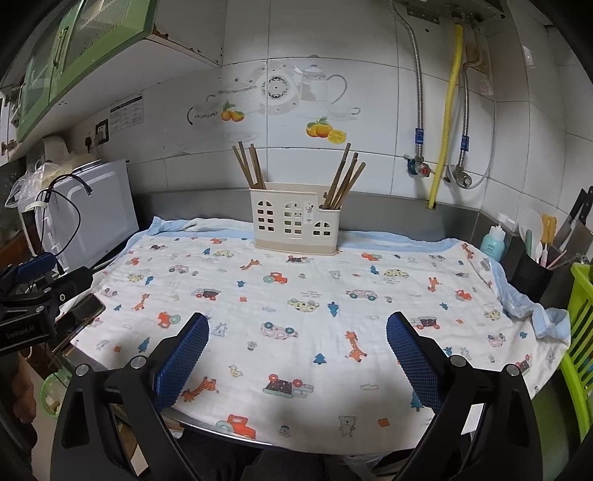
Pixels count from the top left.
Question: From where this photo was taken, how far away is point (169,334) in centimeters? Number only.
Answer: 29.7

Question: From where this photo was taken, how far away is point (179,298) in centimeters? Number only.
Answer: 37.1

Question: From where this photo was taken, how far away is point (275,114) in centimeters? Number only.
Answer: 49.8

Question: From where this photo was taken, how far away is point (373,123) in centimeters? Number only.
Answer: 48.2

